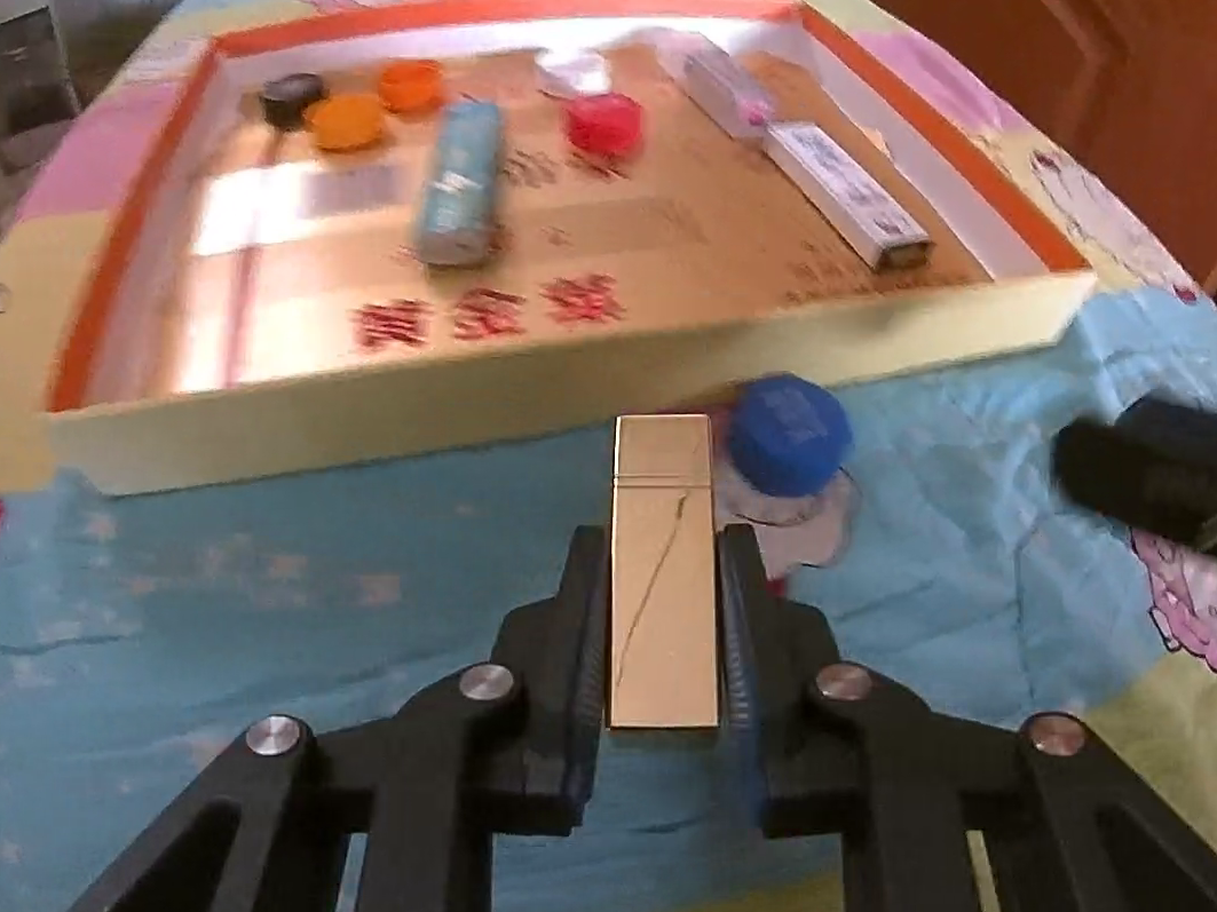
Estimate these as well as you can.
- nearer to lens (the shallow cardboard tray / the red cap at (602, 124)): the shallow cardboard tray
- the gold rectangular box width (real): 17 millimetres
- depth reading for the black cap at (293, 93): 250 millimetres
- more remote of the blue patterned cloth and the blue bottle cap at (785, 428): the blue bottle cap
